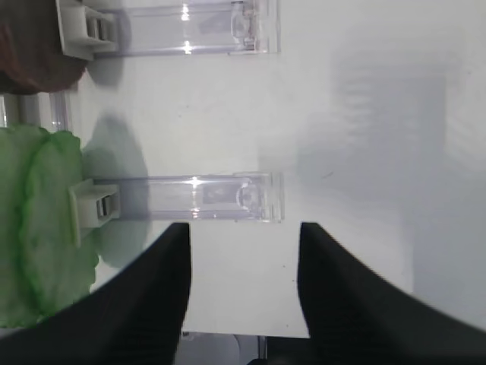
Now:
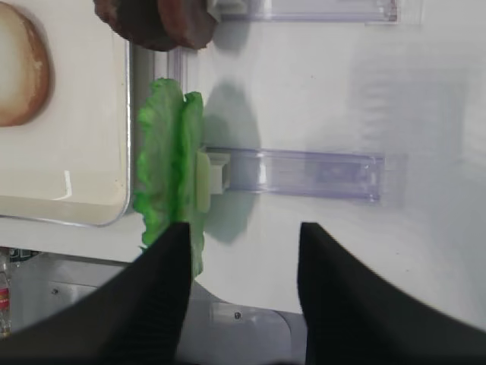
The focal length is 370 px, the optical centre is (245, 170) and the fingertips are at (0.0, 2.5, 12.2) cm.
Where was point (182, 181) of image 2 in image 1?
[24, 225]
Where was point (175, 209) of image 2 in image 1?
[18, 254]
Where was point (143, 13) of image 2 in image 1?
out of view
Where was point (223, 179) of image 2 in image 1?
[105, 211]
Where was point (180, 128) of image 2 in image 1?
[28, 170]
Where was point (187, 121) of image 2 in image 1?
[37, 162]
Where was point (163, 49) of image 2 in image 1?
[29, 93]
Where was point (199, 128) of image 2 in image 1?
[70, 165]
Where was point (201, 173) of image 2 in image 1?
[73, 209]
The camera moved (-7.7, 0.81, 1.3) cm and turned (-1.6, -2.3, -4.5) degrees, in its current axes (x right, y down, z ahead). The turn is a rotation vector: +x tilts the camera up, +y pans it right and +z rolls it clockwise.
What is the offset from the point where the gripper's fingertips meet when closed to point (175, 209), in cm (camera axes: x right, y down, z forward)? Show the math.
Same point in image 1: (18, 254)
Lens distortion: small
Corrected for the turn = (18, 254) rotated by (1.6, 2.3, 4.5) degrees = (34, 224)
Shift in x = 34 - 175 = -141 px
Pixels from centre = 34 - 245 = -211 px
Depth = (focal length · move right - pixels from centre · move ahead) / shift = (370 · (-7.7) - (-211) · 1.3) / (-141) = (-2849 - (-274.3)) / (-141) = -2574.7 / (-141) = 18.3 cm
Right of the camera = (x - centre x) · depth / focal length = (175 - 245) · 18.3 / 370 = -3.5 cm
Down from the camera = (y - centre y) · depth / focal length = (209 - 170) · 18.3 / 370 = 1.9 cm
From the fingertips = (right, down, depth) - fingertips = (-3.5, 1.9, 18.3) - (0.0, 2.5, 12.2) = (-3.5, -0.6, 6.1) cm
Between the fingers? no
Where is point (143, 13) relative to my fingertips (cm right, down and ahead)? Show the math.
Same point in image 1: out of view, so can't triangulate
Depth by eye ≈ 21.2 cm
Right of the camera ≈ -5.7 cm
Down from the camera ≈ -8.9 cm
From the fingertips = (right, down, depth) - fingertips = (-5.7, -8.9, 21.2) - (0.0, 2.5, 12.2) = (-5.7, -11.4, 9.0) cm
Between the fingers? no
